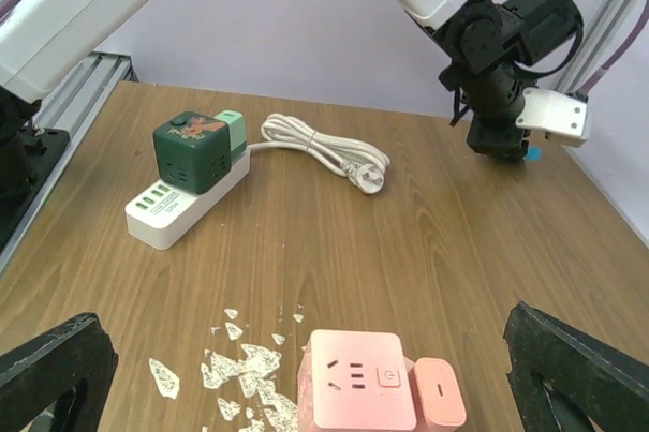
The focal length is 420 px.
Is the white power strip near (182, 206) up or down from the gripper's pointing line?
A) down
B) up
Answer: A
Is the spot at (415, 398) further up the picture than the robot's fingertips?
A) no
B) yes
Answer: A
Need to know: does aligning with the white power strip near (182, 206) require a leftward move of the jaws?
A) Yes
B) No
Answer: A
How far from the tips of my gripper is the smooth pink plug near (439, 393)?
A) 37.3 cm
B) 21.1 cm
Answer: B
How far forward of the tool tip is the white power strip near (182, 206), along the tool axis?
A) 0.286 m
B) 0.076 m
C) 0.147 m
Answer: A
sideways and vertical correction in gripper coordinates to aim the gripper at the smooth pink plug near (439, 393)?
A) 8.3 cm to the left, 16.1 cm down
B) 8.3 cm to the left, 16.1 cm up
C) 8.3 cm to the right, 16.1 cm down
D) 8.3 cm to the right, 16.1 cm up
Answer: C
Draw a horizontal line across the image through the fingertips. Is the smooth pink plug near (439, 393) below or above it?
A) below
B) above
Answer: A
